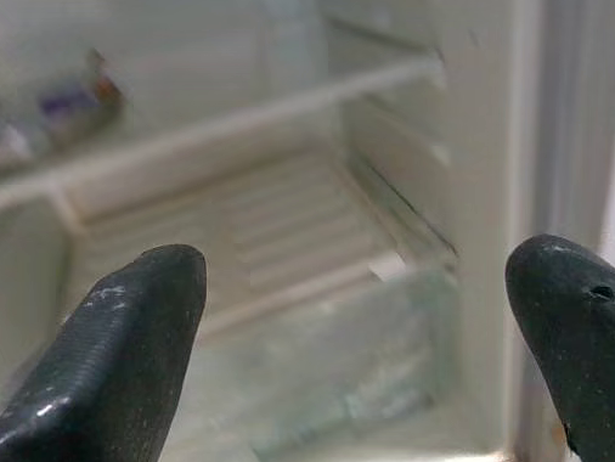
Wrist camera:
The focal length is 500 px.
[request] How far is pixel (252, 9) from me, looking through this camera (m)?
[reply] 0.55 m
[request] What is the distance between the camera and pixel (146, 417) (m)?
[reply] 0.07 m
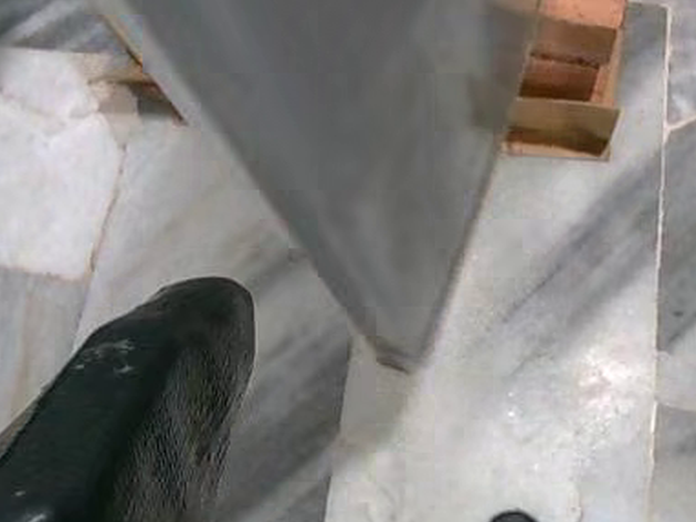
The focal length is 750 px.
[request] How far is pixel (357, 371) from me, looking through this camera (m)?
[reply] 0.75 m
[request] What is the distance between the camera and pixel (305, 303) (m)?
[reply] 0.79 m
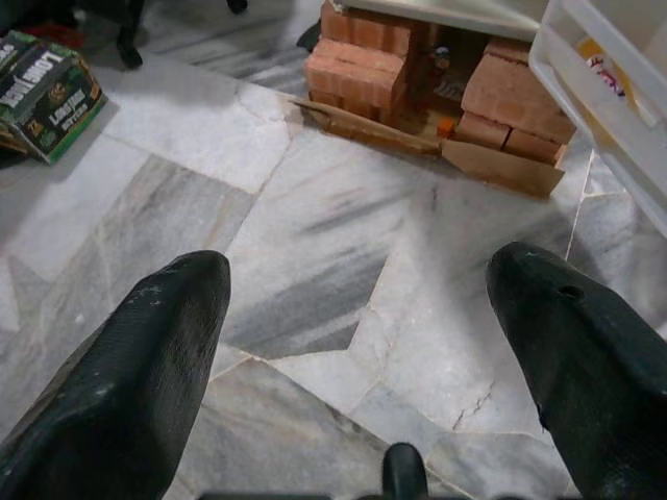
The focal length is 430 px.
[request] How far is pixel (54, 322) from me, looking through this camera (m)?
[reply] 0.84 m
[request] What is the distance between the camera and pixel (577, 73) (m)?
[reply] 0.55 m
